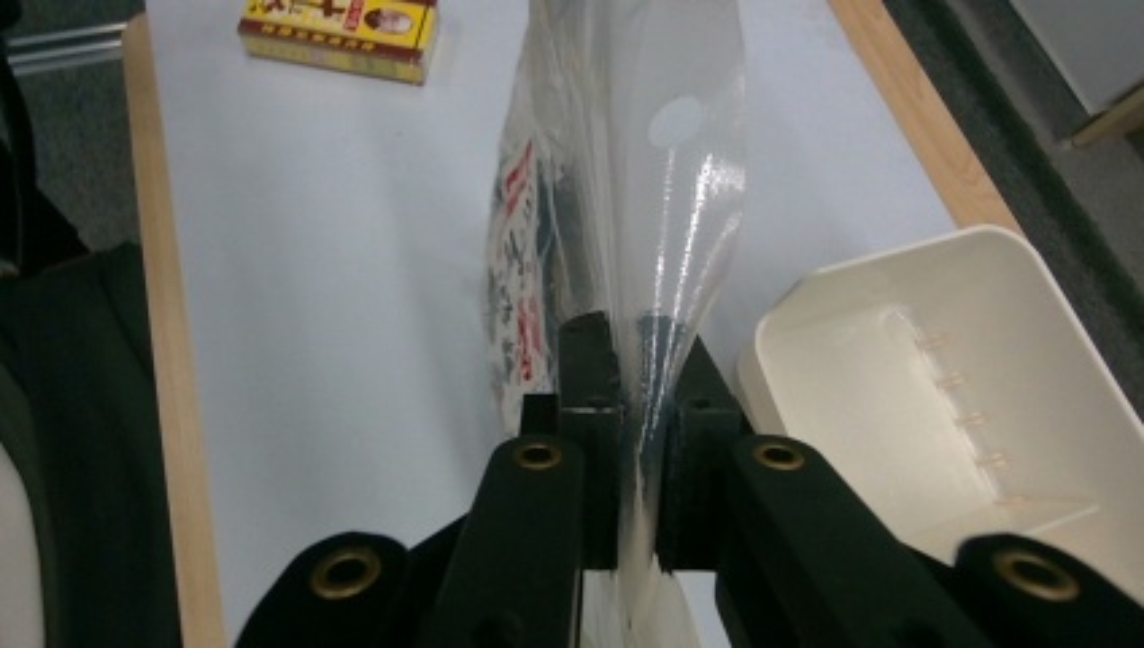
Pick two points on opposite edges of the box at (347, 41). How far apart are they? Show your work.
True span ≈ 12.5 cm
Endpoints: (244, 41), (433, 41)
Span in the image = 433 - 244 = 189 px
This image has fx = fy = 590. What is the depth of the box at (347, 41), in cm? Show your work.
Depth = focal length · true span / span in the image = 590 · 12.5 / 189 = 39.0 cm
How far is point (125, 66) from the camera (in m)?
0.393
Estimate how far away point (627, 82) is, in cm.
9.1
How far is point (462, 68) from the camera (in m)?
0.415
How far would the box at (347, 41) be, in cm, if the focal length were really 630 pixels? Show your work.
Depth = focal length · true span / span in the image = 630 · 12.5 / 189 = 41.7 cm
